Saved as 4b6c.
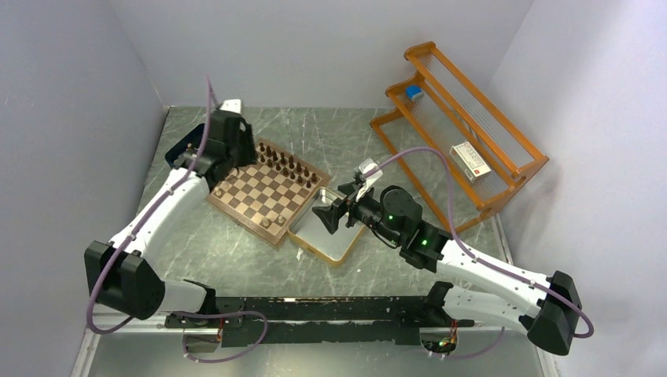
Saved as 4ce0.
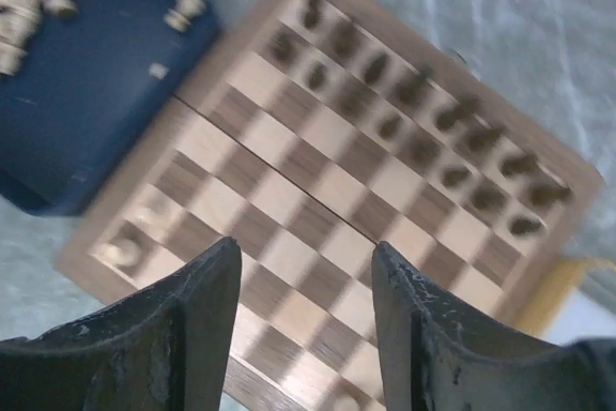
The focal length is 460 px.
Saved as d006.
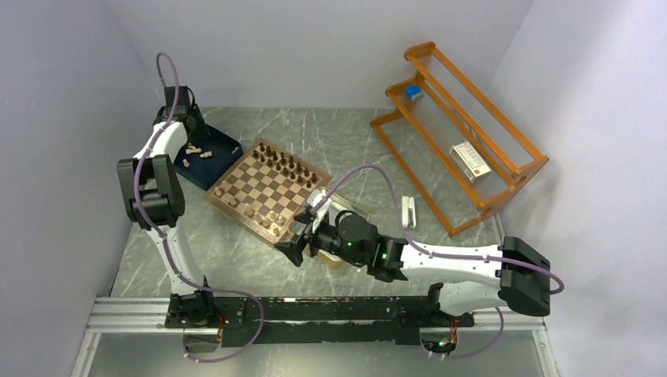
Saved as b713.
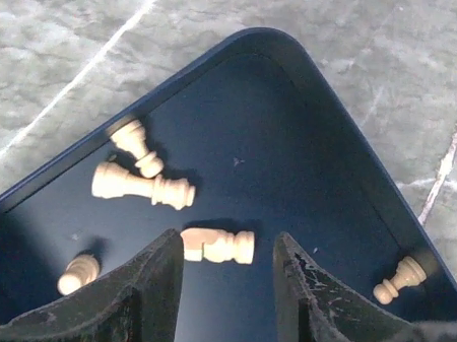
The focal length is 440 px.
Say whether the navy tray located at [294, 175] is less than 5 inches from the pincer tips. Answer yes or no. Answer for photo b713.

Yes

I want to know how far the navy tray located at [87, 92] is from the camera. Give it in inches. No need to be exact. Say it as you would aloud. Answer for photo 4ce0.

Thirteen inches

